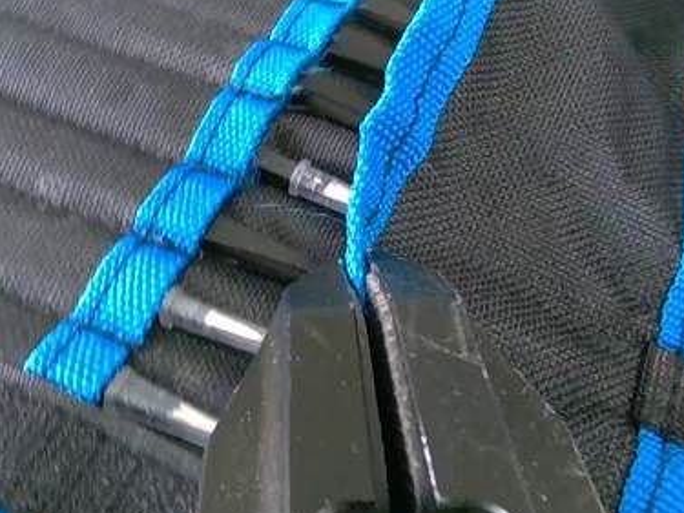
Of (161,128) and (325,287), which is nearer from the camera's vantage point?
(325,287)

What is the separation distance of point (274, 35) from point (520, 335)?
8.5 centimetres

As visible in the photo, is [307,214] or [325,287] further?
[307,214]

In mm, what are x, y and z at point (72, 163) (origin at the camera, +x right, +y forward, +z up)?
(-51, 131, 17)

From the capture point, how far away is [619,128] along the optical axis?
135mm

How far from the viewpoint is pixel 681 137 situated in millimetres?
141

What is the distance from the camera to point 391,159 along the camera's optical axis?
0.382 feet

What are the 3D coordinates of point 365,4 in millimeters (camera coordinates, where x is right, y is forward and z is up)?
(5, 163, 58)

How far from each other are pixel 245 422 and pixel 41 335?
5.9 centimetres

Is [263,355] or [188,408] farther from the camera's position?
[188,408]

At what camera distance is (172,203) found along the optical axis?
0.127 metres

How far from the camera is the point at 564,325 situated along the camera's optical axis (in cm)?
11.4

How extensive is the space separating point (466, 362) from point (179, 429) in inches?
2.02

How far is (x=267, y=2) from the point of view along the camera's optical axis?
161 millimetres

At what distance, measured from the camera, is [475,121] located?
0.126 meters

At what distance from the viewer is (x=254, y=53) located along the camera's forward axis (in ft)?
0.485

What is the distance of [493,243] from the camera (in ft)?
0.381

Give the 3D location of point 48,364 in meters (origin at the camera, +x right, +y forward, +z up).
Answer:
(-0.045, 0.107, -0.016)

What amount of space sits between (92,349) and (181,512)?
0.096 feet

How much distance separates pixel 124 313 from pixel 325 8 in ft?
0.281

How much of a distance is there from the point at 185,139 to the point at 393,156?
45mm
